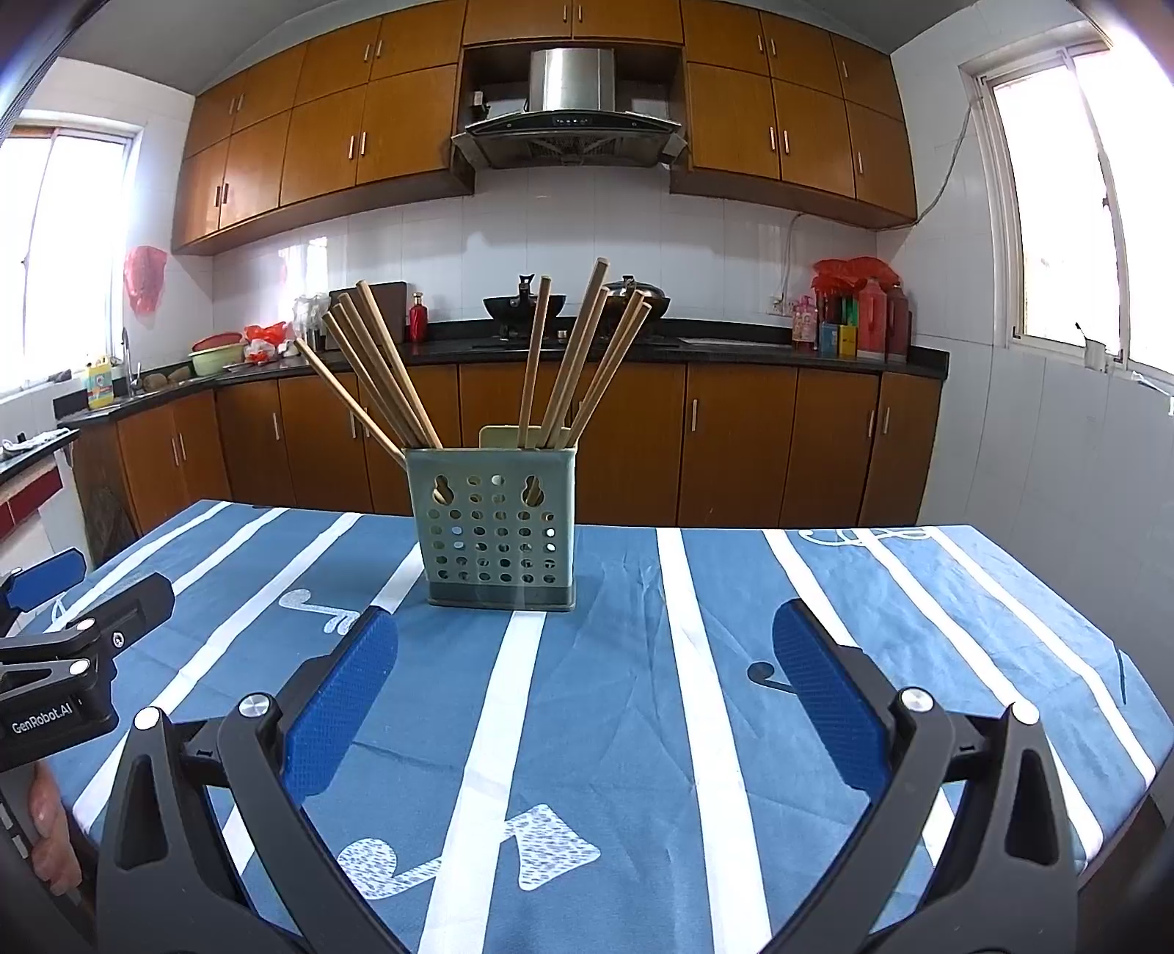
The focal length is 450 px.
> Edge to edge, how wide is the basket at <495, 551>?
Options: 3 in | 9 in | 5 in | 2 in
5 in
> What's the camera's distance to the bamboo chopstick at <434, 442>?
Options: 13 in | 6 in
13 in
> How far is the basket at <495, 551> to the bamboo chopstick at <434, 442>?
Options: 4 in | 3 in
4 in
